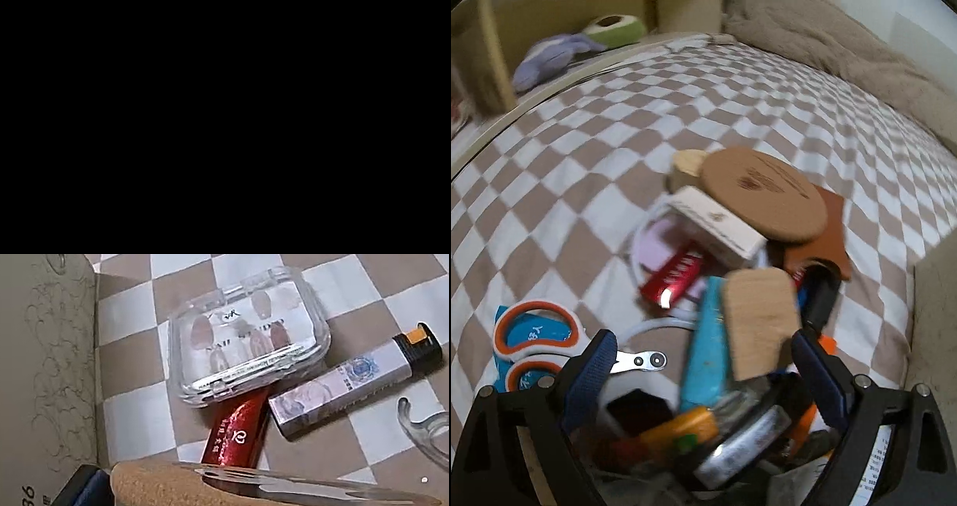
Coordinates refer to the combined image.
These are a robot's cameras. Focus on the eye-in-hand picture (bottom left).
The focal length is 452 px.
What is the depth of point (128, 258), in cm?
28.4
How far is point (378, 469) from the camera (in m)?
0.175
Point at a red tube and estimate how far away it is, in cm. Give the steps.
Pixel: (240, 432)
Edge pixels: (209, 422), (265, 432)
Size in the image = √((265 - 209)² + (432 - 422)²) = 57 px
True size ≈ 2.5 cm
Distance from the camera = focal length · true size / size in the image = 452 · 2.5 / 57 = 19.8 cm
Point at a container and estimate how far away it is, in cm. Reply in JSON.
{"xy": [6, 355], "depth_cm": 15.3}
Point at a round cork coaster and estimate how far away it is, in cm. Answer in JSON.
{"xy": [284, 505], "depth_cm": 9.5}
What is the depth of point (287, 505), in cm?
9.6
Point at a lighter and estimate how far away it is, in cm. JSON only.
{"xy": [357, 381], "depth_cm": 18.7}
